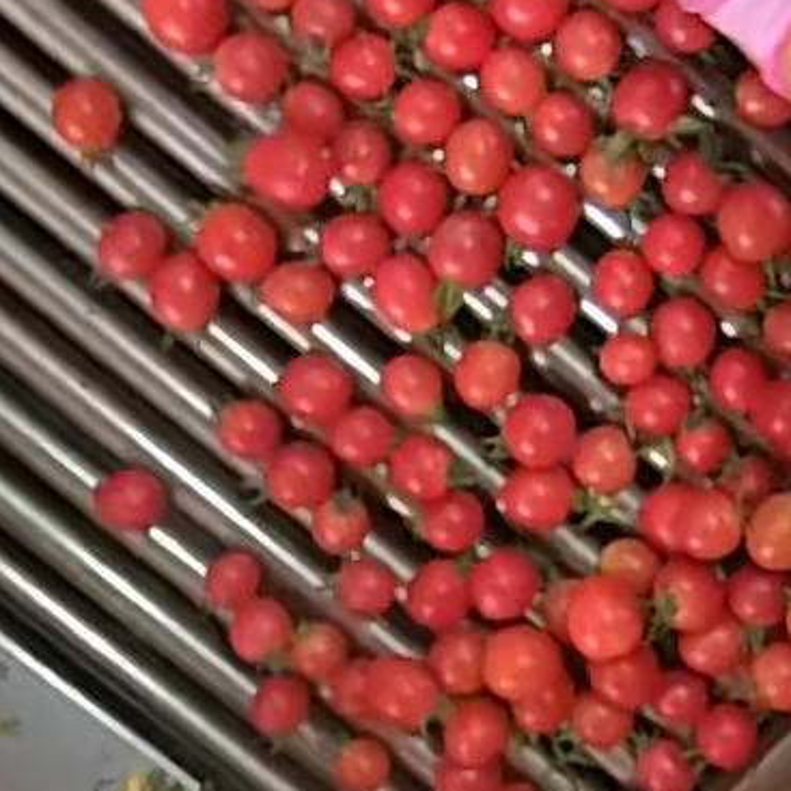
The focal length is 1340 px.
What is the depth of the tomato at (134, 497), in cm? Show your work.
Edges: (91, 500), (168, 500)
True size ≈ 3.4 cm
Size in the image = 168 − 91 = 77 px
Distance = focal length × true size ÷ size in the image = 1340 × 3.4 ÷ 77 = 59.2 cm
